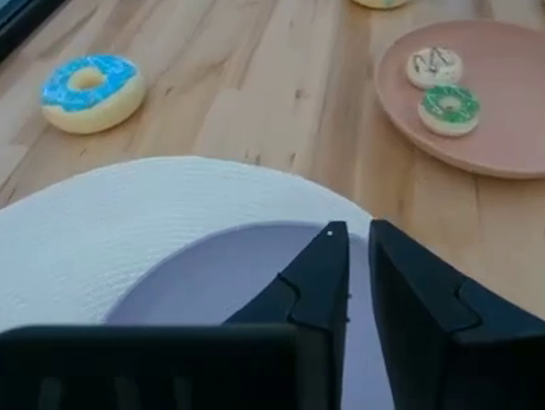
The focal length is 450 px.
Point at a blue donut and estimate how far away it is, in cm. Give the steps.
Location: (75, 100)
Endpoints: (45, 106), (125, 58)
Size in pixels = sqrt((125 - 45)^2 + (106 - 58)^2) = 93 px
True size ≈ 7.5 cm
Distance = focal length * true size / size in pixels = 450 * 7.5 / 93 = 36.3 cm
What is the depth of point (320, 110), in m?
0.39
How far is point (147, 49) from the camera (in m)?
0.45
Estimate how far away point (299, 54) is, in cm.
44.1
